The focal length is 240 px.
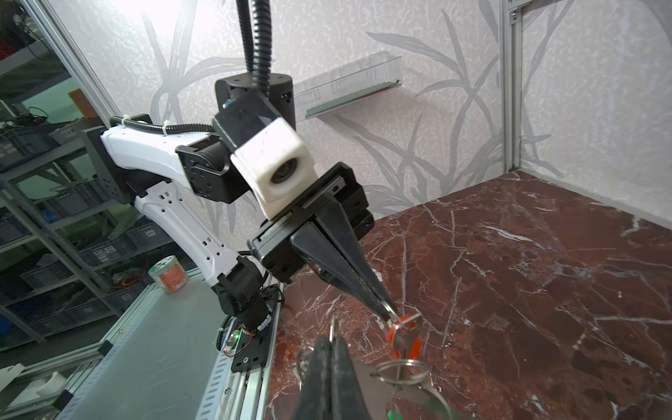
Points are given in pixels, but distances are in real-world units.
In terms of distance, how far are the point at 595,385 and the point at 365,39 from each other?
0.71 meters

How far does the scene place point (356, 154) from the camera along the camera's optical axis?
0.72 meters

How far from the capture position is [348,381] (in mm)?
69

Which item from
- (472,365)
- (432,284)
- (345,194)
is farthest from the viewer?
(432,284)

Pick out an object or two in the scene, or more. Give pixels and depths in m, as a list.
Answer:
- small red-orange tagged metal key (403, 337): 0.145 m

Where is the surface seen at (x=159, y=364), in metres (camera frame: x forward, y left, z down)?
(0.531, 0.377, 0.322)

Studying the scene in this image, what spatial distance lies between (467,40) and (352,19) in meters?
0.30

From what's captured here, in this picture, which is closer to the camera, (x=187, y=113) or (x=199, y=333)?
(x=199, y=333)

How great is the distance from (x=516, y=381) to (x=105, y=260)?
291.7cm

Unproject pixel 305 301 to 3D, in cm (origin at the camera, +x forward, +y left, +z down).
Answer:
(53.9, 5.0, 19.1)

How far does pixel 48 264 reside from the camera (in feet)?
7.14

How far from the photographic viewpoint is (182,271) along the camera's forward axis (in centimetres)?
79.9

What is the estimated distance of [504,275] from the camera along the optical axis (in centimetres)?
42.0

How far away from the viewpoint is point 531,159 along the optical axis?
0.67 metres

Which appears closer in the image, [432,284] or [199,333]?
[432,284]

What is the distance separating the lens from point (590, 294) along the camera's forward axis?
1.142 ft

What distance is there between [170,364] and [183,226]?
32.2cm

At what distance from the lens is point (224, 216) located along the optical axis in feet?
2.56
